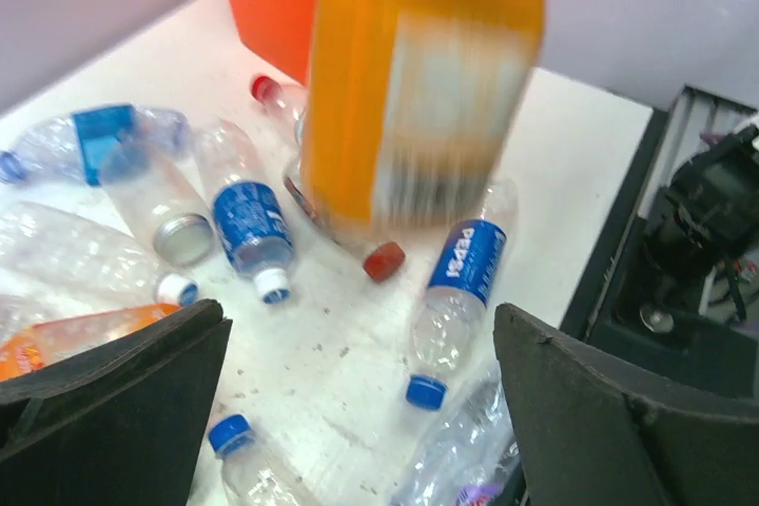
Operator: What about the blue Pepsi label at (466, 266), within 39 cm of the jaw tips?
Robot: yes
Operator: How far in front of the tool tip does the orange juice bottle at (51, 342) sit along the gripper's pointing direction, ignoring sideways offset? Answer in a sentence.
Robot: The forward offset of the orange juice bottle at (51, 342) from the gripper's fingertips along the gripper's axis is 83 mm.
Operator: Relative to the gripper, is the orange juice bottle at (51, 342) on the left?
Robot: yes
